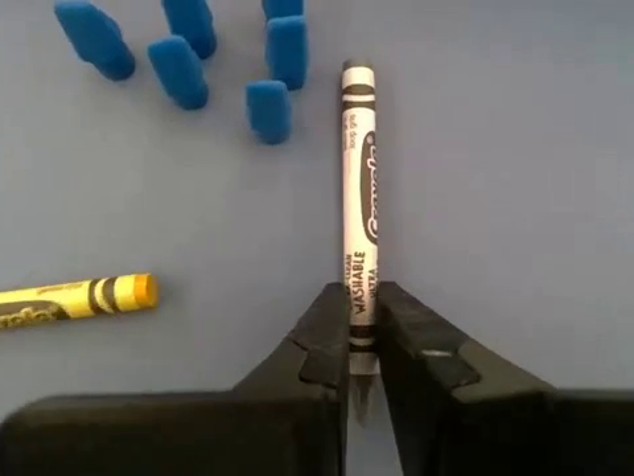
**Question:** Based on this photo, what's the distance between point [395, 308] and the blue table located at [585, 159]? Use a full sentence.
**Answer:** The distance from point [395, 308] to the blue table located at [585, 159] is 7.5 cm.

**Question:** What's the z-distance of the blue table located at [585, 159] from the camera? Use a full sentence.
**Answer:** The blue table located at [585, 159] has a depth from the camera of 11.8 cm.

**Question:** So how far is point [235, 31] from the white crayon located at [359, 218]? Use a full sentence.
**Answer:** The distance separating point [235, 31] and the white crayon located at [359, 218] is roughly 6.3 cm.

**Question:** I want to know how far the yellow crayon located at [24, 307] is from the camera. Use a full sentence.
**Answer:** Along the camera's viewing axis, the yellow crayon located at [24, 307] is 10.1 cm out.

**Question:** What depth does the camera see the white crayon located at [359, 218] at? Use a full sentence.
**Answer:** The scene depth at the white crayon located at [359, 218] is 10.6 cm.

